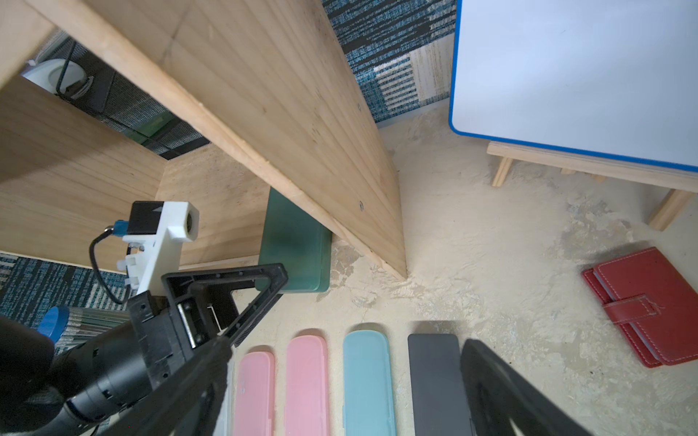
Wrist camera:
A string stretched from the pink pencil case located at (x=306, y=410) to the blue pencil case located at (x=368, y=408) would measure 11.3 centimeters.
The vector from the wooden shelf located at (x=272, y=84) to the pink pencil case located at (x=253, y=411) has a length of 51.4 centimeters.
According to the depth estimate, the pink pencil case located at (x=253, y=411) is 44.1 centimeters from the camera.
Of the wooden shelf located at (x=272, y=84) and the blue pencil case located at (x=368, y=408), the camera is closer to the wooden shelf.
